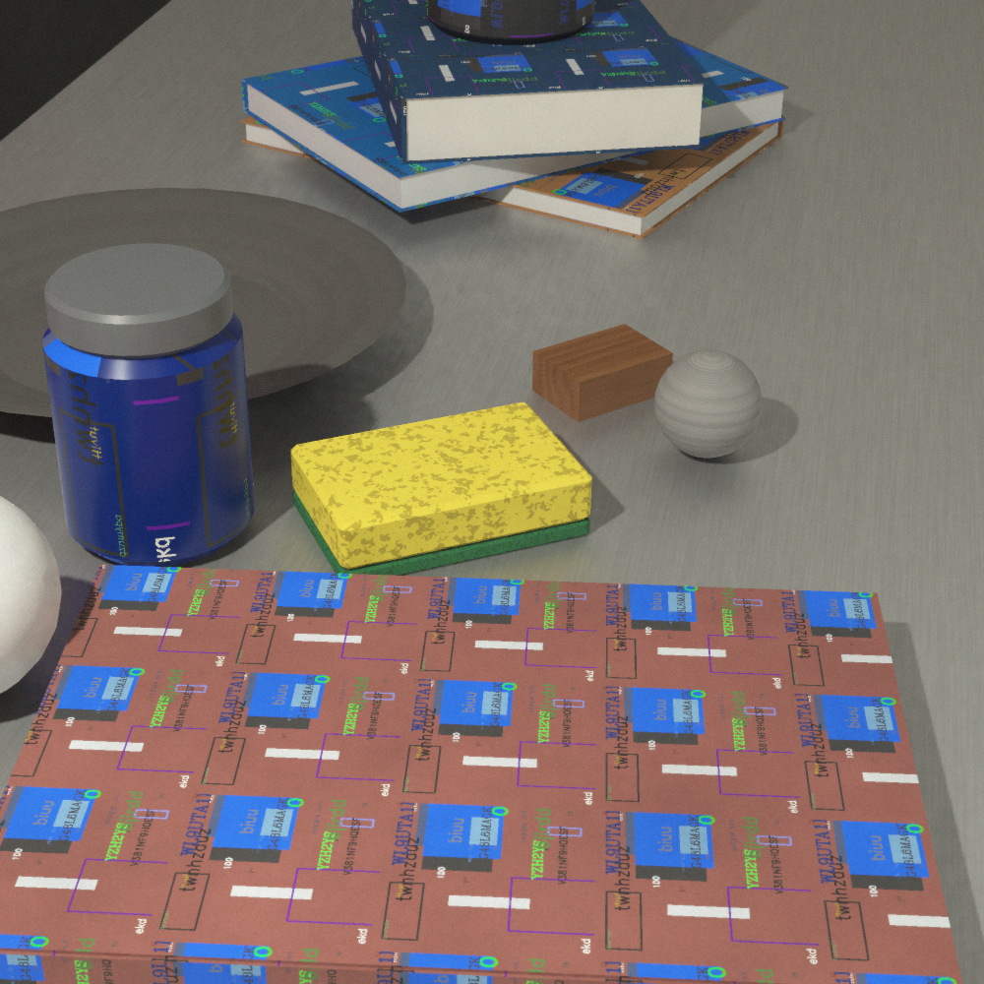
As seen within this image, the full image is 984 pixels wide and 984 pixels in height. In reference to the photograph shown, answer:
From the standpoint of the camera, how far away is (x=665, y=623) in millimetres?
570

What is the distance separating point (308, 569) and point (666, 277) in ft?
0.902

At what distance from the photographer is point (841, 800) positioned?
50.0 cm

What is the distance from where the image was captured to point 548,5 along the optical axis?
0.904 m

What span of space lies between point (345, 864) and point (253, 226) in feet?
1.399

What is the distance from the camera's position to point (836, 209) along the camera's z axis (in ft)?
2.956

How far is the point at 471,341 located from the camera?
2.544ft

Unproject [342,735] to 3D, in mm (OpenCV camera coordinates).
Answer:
(-42, 68, 522)

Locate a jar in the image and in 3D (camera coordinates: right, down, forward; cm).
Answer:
(149,403), at (-10.9, -2.8, 59.0)

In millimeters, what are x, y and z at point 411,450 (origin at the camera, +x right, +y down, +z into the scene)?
(-28, -15, 649)

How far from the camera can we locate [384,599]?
1.900ft

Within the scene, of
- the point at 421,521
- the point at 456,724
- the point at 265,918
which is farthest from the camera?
the point at 421,521

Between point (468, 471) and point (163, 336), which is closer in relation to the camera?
point (163, 336)

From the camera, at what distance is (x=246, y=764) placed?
511 millimetres

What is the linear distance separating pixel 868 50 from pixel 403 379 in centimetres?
49.7

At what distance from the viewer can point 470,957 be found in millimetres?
449

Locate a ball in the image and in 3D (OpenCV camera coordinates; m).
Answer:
(707, 403), at (0.078, -0.032, 0.669)

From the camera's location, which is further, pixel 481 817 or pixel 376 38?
pixel 376 38

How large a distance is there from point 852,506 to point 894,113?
420 millimetres
